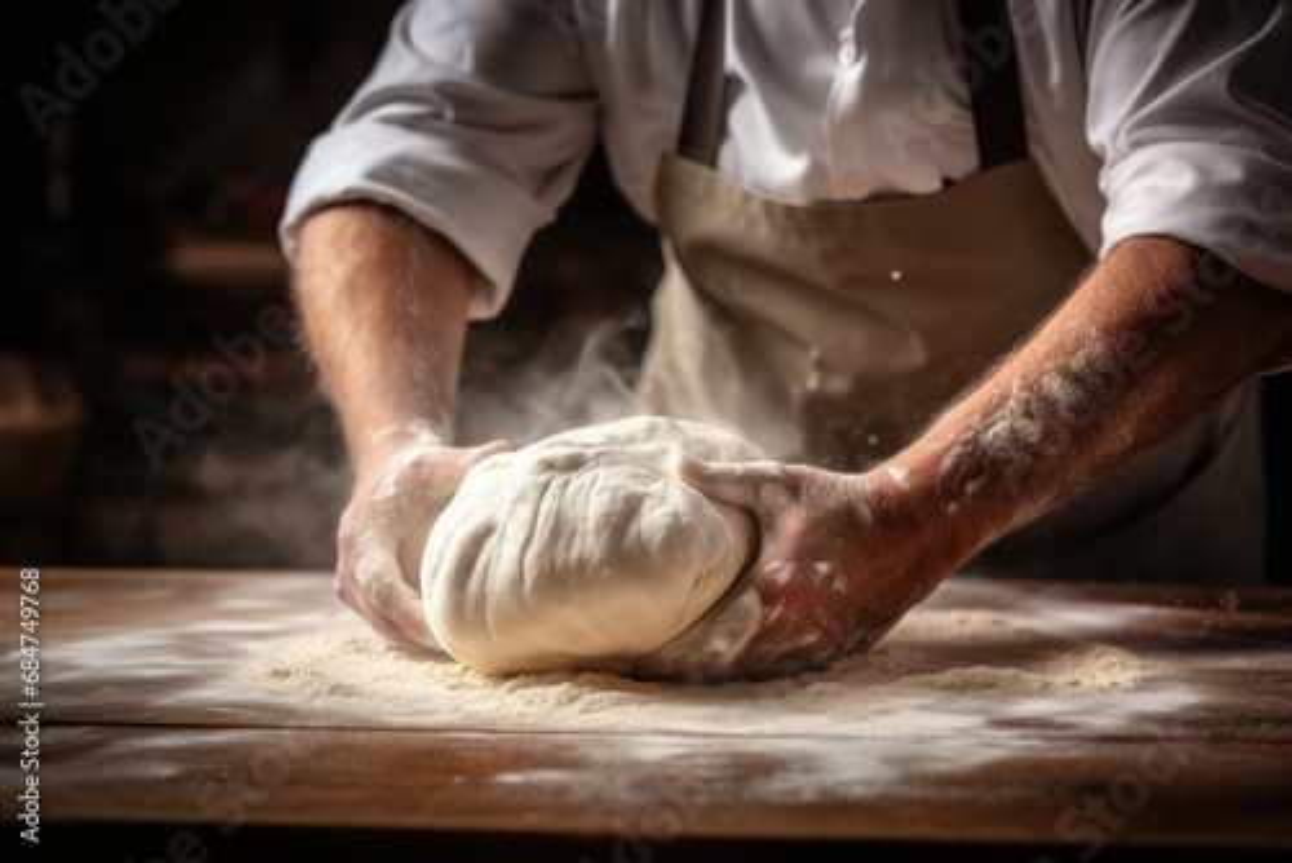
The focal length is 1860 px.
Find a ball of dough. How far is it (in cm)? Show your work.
Location: (582, 549)
Endpoints: (427, 613), (763, 456)
Size in the image = √((763 - 427)² + (613 - 456)²) = 371 px
Real size ≈ 21.0 cm
Distance from the camera = focal length × real size / size in the image = 1860 × 21.0 / 371 = 105.3 cm
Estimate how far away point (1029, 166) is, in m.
1.328
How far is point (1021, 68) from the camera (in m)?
1.285
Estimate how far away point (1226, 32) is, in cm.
120.1
